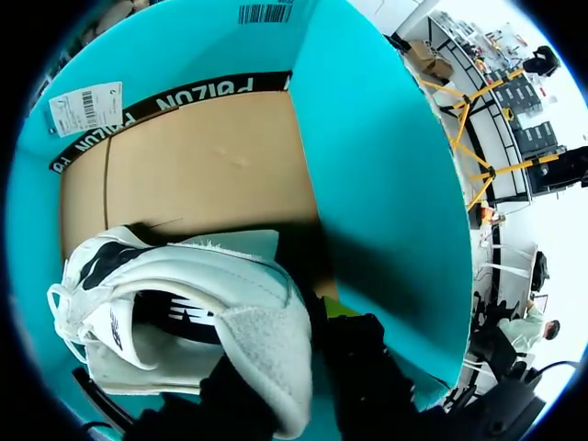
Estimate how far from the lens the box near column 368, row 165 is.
0.105 m
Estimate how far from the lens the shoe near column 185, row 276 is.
0.065 m
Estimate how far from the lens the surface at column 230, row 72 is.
0.138 m
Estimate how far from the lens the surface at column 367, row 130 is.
0.097 m
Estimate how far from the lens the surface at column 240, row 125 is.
0.181 m
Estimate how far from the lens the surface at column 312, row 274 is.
0.192 m
